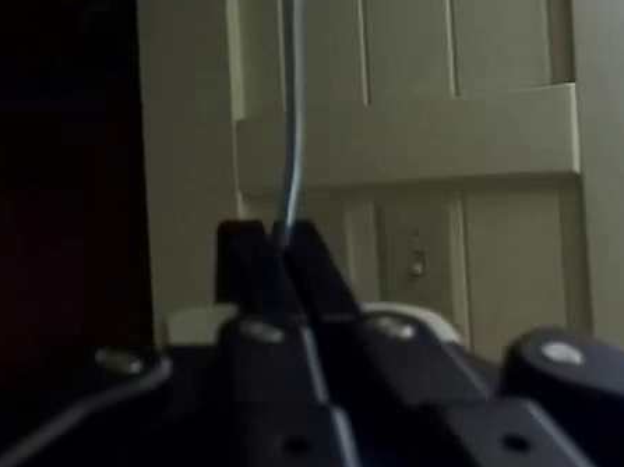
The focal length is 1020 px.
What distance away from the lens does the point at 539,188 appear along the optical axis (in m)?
0.975

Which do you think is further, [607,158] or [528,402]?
[607,158]

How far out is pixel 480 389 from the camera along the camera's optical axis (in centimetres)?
12.1

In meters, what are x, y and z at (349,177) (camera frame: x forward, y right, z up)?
(1.059, 0.035, 0.057)

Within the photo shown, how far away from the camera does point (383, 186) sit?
1.041m

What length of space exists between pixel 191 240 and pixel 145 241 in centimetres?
6.1

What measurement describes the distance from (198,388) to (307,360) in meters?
0.014

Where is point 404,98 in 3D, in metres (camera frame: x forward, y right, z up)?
(1.029, 0.086, 0.132)

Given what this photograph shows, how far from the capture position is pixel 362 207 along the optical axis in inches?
41.62

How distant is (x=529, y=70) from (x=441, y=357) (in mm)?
874

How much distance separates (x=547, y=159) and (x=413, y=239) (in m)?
0.146

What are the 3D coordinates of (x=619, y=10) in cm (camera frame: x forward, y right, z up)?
(93.1, 25.3, 19.1)

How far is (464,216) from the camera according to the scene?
101.1 cm

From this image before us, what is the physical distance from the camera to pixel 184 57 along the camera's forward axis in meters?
1.138

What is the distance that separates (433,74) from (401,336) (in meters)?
0.901

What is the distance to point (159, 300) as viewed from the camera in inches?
45.56

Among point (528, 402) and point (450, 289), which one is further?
point (450, 289)

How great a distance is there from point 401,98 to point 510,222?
155 mm

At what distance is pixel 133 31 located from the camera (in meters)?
1.164

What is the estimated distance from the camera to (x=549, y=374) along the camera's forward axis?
127 mm
